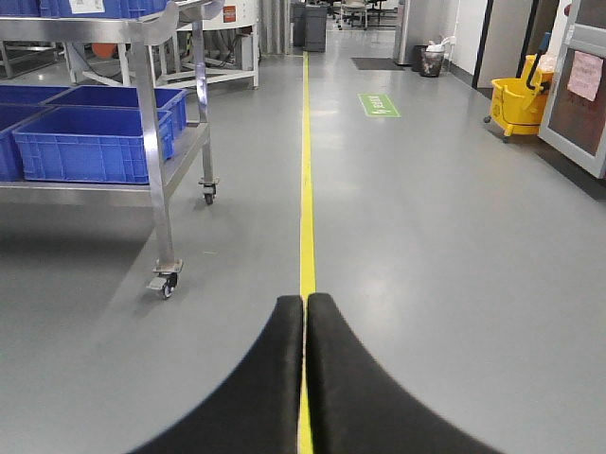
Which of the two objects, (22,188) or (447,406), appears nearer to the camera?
(447,406)

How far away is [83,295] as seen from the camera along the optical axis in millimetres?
1645

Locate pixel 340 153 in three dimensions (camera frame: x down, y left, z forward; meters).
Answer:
(-0.370, -0.233, 2.985)

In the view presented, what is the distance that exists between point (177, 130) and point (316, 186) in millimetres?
843

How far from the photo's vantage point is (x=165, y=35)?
1291mm

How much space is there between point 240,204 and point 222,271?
57.9 centimetres

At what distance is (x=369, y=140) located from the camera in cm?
322.3

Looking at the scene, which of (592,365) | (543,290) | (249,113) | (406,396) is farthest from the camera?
(249,113)

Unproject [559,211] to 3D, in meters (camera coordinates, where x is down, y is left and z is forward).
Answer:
(-0.001, -1.259, 2.339)

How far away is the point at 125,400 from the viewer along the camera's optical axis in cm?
124.9

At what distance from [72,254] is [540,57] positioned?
281.0 cm

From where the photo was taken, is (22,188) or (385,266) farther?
(385,266)

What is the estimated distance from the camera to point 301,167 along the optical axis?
274.3 centimetres

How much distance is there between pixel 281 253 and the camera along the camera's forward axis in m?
1.916

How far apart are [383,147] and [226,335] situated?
1.982 meters

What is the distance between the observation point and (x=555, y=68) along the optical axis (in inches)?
111.04

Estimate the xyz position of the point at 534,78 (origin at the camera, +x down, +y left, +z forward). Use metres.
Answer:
(-0.826, -1.420, 2.920)

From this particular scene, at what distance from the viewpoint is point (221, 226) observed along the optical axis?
210.8cm

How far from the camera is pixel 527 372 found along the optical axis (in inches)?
54.66

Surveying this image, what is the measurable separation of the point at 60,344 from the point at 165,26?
38.77 inches

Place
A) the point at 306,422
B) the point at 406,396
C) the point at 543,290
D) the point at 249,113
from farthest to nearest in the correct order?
the point at 249,113
the point at 543,290
the point at 306,422
the point at 406,396

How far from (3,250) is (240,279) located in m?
0.977

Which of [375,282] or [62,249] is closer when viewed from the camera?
[375,282]
